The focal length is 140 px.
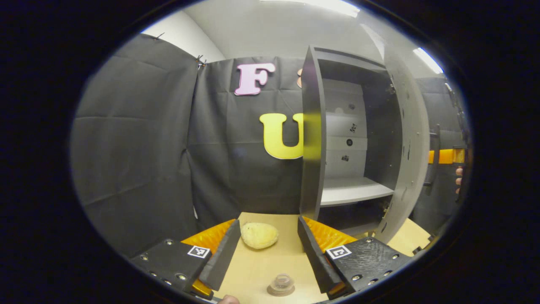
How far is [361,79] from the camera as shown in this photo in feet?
1.560

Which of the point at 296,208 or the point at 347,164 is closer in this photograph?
the point at 347,164

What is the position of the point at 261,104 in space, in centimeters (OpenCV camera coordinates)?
(-4.8, -35.9, 80.5)

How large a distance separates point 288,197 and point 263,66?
107.6cm

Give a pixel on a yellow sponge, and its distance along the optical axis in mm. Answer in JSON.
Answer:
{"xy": [259, 234], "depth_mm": 499}

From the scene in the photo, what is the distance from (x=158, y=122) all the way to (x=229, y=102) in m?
0.480

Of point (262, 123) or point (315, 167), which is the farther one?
point (262, 123)

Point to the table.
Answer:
(257, 270)

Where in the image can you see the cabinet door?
[407,143]

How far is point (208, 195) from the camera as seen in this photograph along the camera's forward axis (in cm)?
85.2

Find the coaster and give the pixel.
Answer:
(280, 290)

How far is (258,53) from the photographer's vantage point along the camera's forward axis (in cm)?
160.5

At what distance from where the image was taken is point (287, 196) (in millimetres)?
828

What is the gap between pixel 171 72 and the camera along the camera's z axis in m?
0.547

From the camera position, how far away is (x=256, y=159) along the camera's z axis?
2.664 feet

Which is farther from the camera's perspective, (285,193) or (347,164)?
(285,193)

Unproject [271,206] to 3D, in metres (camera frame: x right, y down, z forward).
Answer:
(0.012, 0.399, 0.850)

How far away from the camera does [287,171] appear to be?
81.0 cm

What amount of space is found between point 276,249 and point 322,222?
27.0 cm

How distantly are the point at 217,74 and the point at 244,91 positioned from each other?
1.021ft

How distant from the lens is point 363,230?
39.9cm
